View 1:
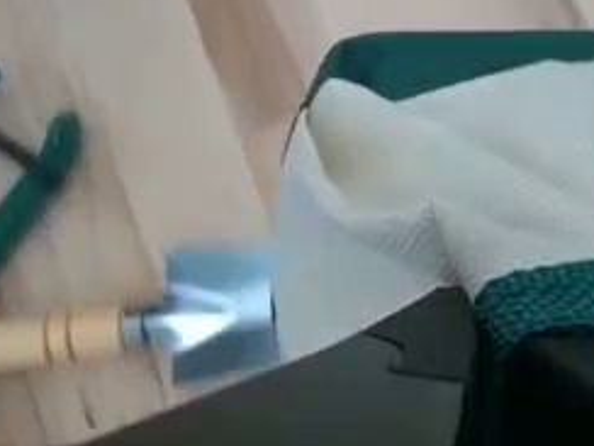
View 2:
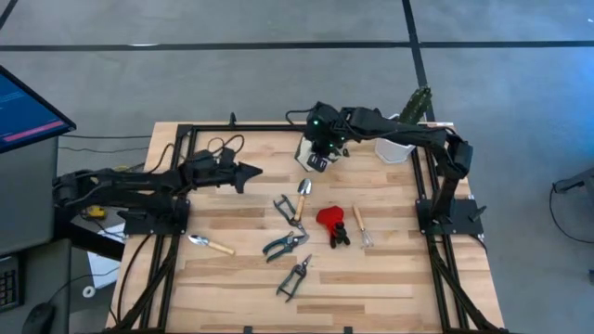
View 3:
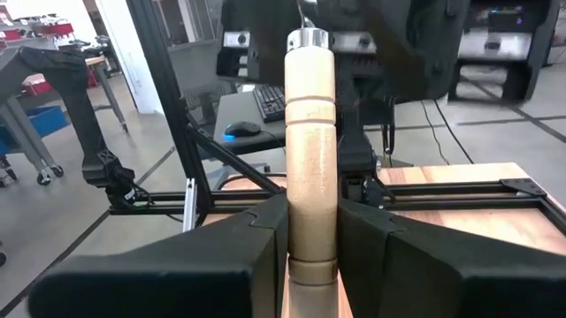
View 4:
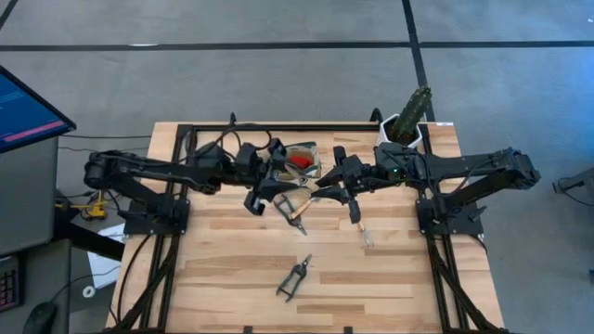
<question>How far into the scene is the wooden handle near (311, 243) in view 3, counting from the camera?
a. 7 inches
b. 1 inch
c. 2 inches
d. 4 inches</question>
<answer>d. 4 inches</answer>
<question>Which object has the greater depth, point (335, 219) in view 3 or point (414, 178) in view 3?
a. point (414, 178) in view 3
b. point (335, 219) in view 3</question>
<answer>a. point (414, 178) in view 3</answer>
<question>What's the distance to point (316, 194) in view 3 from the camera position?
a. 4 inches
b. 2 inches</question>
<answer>a. 4 inches</answer>
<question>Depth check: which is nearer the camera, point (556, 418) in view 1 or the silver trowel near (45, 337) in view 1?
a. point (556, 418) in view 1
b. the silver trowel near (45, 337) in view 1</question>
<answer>a. point (556, 418) in view 1</answer>
